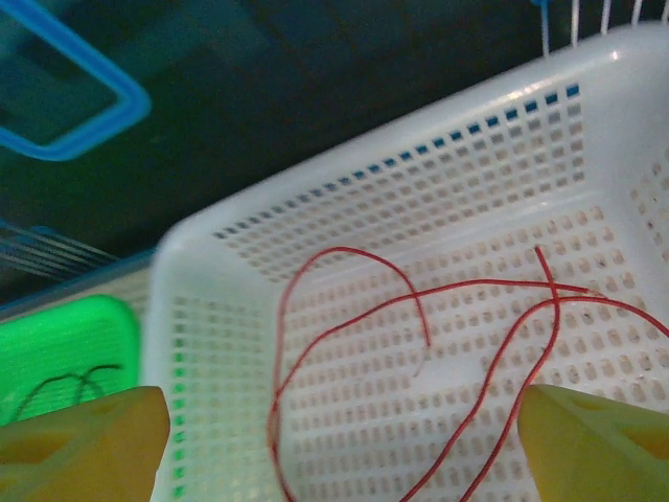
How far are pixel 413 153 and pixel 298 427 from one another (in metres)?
0.220

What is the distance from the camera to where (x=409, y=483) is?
0.879ft

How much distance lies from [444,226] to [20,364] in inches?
18.94

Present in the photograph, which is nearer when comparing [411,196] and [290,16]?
[290,16]

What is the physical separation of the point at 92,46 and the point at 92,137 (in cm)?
8.8

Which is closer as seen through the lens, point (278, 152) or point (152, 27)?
point (152, 27)

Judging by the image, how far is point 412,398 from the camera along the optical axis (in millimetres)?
283

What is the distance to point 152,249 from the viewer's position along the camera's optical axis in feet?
1.601

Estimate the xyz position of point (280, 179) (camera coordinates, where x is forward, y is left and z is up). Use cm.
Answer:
(26.9, 3.6, 5.0)

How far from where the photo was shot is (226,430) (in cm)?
28.5

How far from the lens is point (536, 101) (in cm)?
21.8

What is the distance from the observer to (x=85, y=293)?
0.522 m

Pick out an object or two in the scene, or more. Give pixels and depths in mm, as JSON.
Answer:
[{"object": "white basket", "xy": [418, 199], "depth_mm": 282}]

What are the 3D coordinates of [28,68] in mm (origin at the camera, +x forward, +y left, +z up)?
(260, 197, 120)

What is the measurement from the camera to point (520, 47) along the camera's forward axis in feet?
0.930

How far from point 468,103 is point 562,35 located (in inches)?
4.71

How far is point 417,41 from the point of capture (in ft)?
0.891

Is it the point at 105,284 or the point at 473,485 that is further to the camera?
the point at 105,284
